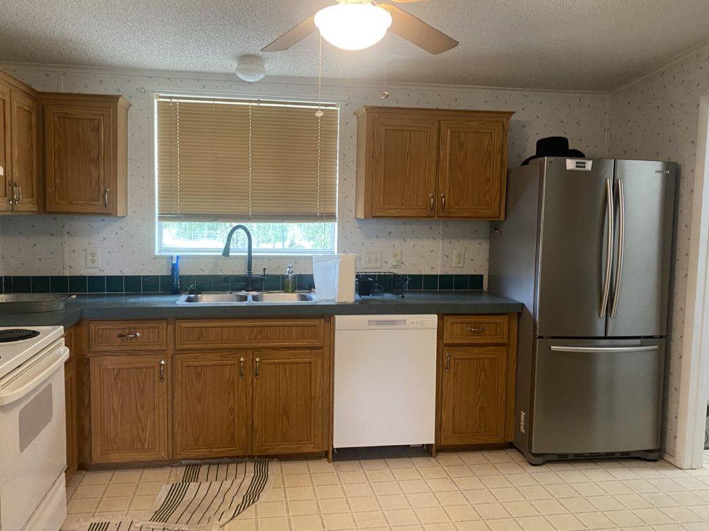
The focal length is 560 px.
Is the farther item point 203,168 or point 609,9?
point 203,168

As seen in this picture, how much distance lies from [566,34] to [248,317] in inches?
85.8

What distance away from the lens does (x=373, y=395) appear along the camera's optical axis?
127 inches

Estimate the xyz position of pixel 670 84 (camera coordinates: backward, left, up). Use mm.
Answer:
(-3298, -1836, 1054)

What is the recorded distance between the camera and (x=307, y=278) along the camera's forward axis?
3.73 metres

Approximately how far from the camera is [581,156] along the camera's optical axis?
327 centimetres

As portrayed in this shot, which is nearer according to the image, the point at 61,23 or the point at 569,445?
the point at 61,23

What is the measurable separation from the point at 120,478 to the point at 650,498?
2.75m

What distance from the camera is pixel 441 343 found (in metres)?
3.29

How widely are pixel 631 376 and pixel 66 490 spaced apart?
3068 millimetres

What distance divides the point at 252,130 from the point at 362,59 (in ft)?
2.87

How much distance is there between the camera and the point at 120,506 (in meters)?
2.64

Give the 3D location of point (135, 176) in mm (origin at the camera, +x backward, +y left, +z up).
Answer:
(-3509, 1380, 563)

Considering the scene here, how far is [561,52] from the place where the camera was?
308 cm

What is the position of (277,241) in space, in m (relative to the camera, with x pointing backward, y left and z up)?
(-3.76, 0.52, 0.16)

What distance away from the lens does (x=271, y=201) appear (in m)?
3.66

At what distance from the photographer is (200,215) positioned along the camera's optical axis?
3599 millimetres

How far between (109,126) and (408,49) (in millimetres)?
1720

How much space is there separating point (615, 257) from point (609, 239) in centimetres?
11

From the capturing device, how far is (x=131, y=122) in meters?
3.48

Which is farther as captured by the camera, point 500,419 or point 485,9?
point 500,419
